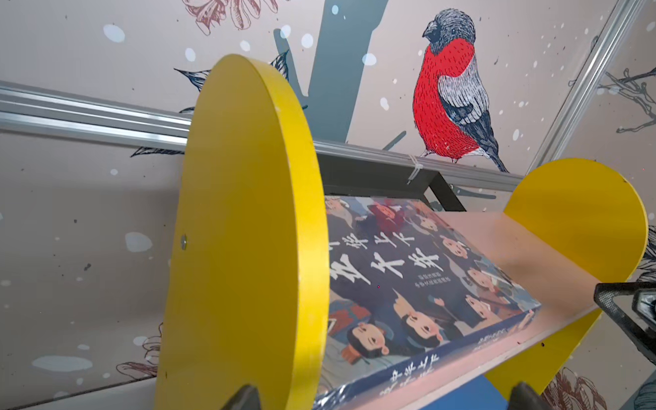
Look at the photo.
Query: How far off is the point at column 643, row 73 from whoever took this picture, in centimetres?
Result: It's 61.8cm away.
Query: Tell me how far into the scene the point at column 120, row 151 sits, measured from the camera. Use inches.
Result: About 17.5in from the camera.
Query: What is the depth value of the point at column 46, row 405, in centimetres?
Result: It's 53.7cm away.
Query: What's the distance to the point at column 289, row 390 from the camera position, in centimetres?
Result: Depth: 11.6cm.
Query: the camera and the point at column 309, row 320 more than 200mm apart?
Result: No.
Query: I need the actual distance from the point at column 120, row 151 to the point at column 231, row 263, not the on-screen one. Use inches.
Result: I get 13.7in.
